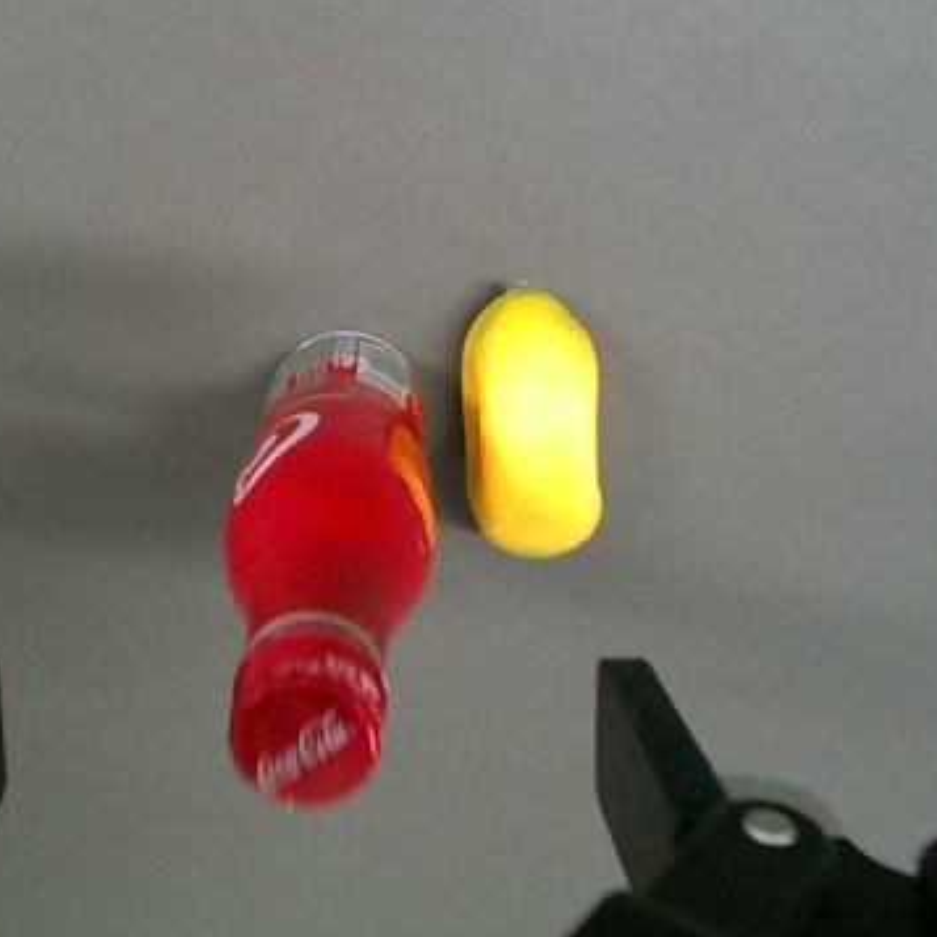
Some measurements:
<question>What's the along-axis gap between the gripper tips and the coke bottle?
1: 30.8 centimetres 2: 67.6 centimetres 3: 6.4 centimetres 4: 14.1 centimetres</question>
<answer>3</answer>
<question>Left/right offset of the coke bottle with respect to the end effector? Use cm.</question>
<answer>right 0.5 centimetres</answer>
